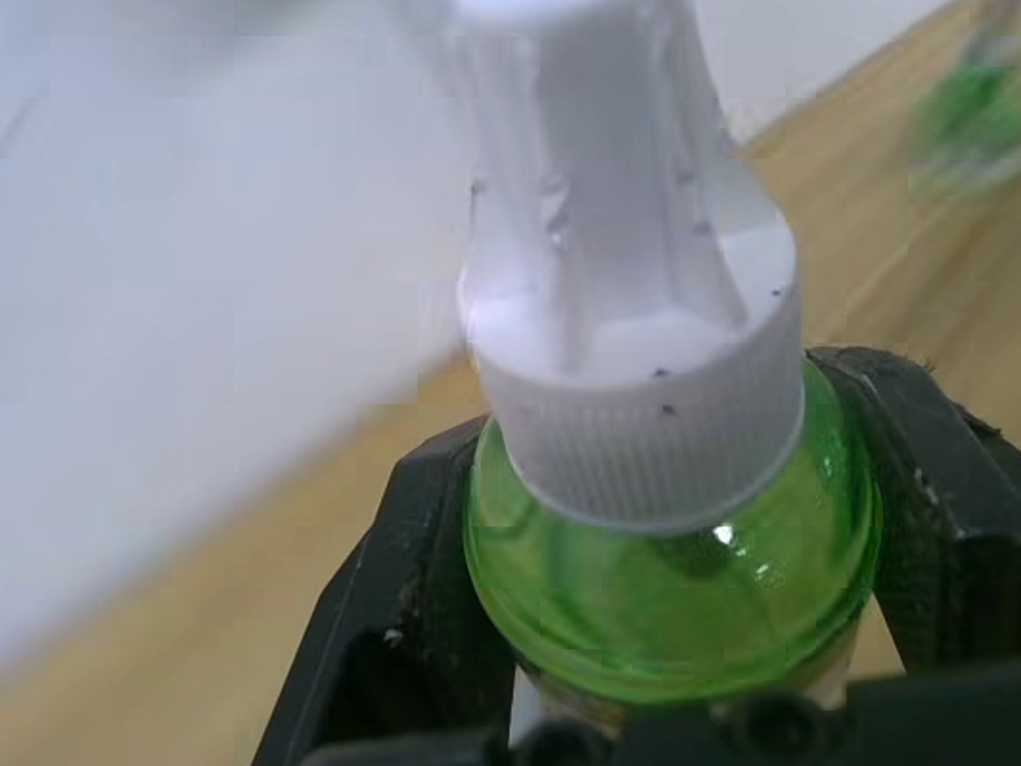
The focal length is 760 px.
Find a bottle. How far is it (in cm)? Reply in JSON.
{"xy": [675, 516], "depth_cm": 6.5}
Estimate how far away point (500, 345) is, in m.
0.062
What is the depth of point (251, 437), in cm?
20.8
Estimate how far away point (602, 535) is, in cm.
6.7
